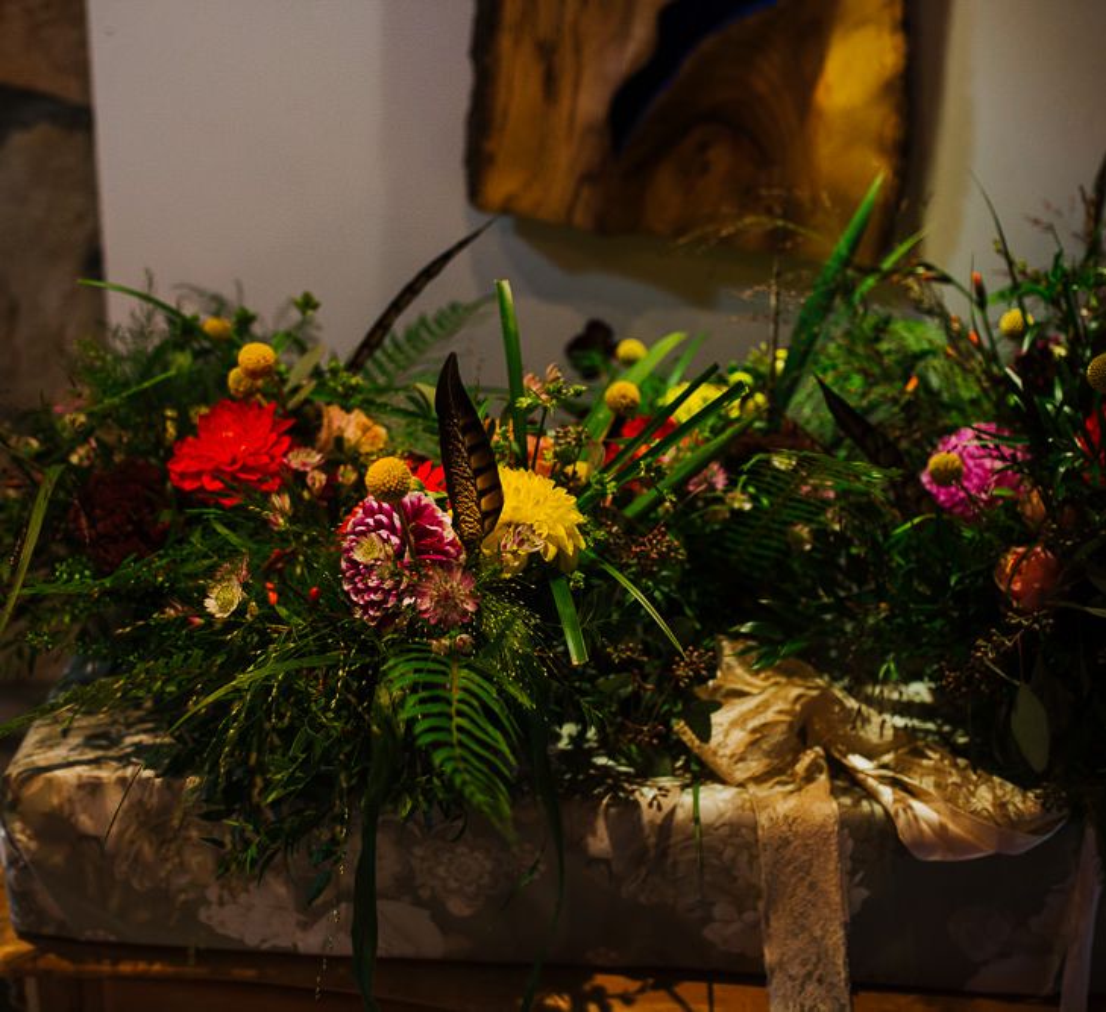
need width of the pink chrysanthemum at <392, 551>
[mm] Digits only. 78
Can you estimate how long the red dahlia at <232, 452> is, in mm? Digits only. 92
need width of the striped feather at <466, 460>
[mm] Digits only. 33
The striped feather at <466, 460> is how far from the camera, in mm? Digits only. 1091
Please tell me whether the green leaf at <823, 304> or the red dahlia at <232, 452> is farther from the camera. green leaf
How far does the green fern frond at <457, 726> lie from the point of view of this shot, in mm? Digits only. 1079
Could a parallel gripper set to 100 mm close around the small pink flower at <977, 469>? Yep
